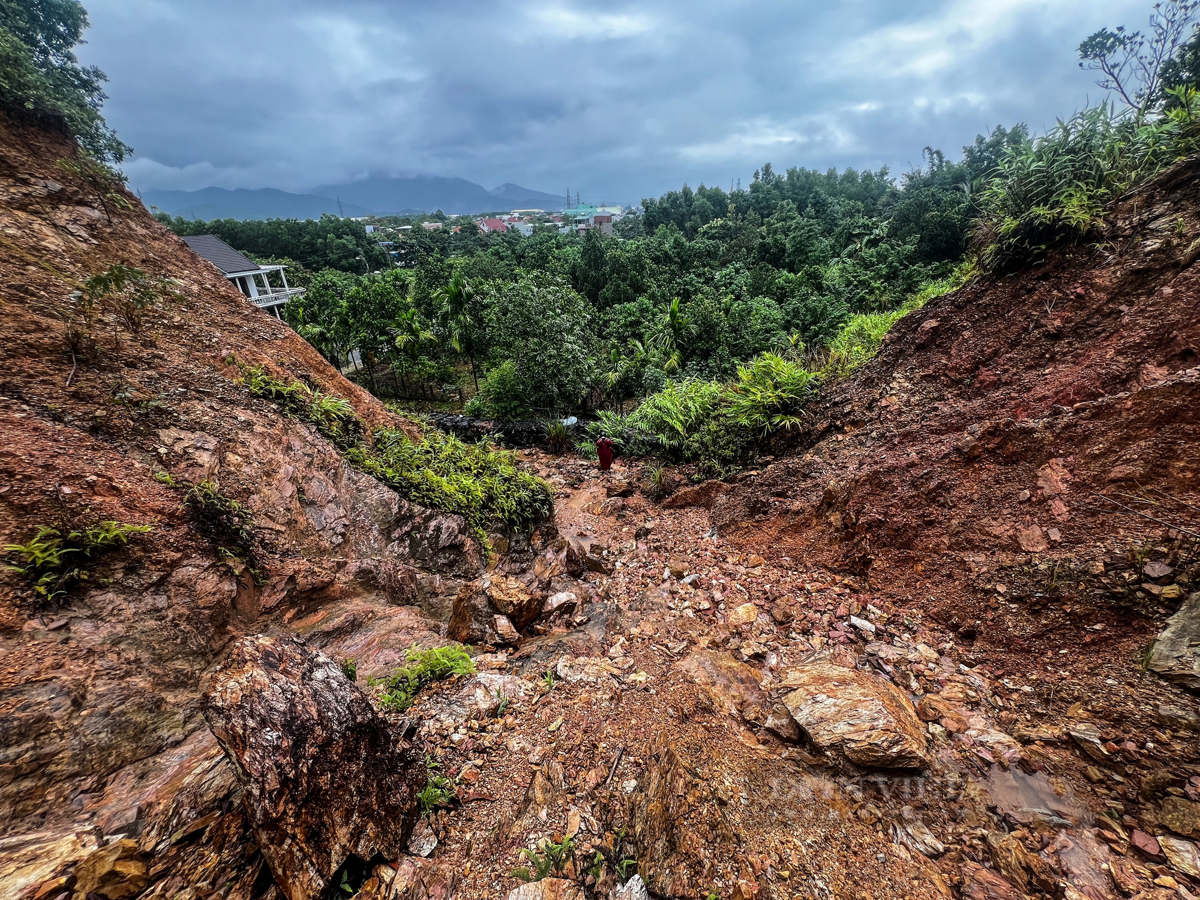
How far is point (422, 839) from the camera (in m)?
2.545
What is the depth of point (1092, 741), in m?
2.855
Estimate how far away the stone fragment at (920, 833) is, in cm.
268.4
